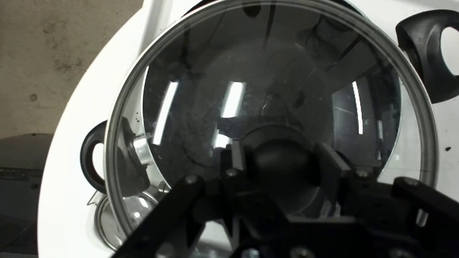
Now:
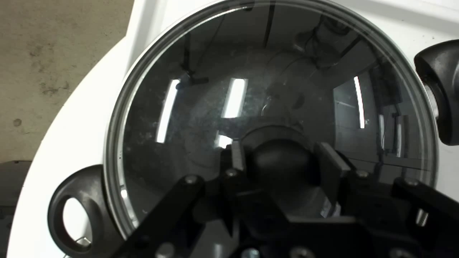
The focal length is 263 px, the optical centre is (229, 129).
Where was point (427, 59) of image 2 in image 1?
[406, 28]
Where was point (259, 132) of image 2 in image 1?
moved
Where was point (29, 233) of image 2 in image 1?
[56, 185]
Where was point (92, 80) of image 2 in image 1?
[110, 50]
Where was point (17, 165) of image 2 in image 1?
[34, 138]
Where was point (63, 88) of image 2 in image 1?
[76, 65]
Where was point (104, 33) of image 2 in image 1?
[115, 11]
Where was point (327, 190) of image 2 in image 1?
on the gripper
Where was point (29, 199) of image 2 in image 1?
[56, 155]
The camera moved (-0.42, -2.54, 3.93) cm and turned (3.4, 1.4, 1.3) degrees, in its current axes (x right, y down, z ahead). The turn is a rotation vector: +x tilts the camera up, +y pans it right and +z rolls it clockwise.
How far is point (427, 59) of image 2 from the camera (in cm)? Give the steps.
Same point in image 1: (406, 28)
Lens distortion: small
Corrected for the turn = (406, 28) rotated by (-3.4, -1.4, -1.3) degrees = (391, 43)
Shift in x = 391 − 427 = -36 px
Pixels from centre = 391 − 229 = 162 px
Depth = (focal length × move right − pixels from centre × move ahead) ÷ shift = (263 × (-0.42) − 162 × 3.93) ÷ (-36) = (-110.46 − 636.66) ÷ (-36) = -747.12 ÷ (-36) = 20.8 cm
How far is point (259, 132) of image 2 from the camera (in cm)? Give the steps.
Same point in image 1: it moved, so can't triangulate
Depth ≈ 17.3 cm
